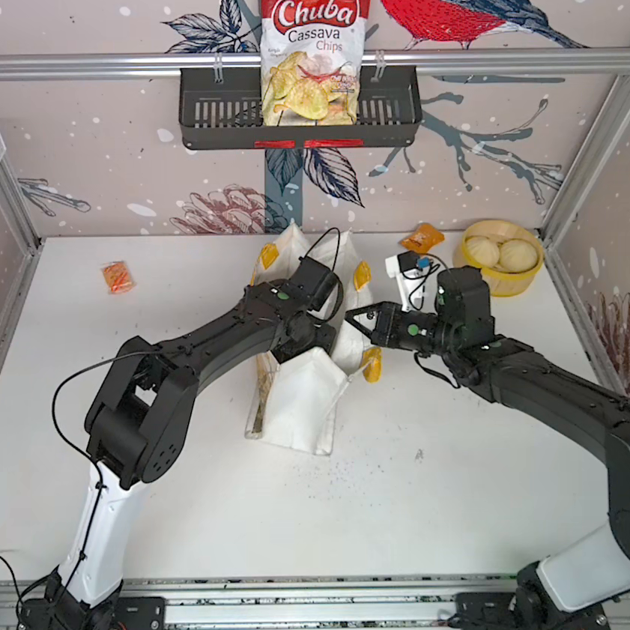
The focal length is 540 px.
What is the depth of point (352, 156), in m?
1.155
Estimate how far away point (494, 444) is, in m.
0.921
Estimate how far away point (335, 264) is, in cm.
88.6
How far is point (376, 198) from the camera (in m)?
1.223
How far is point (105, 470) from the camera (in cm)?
57.4
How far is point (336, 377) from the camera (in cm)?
77.2
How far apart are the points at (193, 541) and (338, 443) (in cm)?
27.9
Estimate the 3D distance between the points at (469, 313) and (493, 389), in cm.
9.8
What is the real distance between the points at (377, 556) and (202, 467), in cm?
30.4
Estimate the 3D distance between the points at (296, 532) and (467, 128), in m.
0.832
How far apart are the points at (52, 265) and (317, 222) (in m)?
0.601
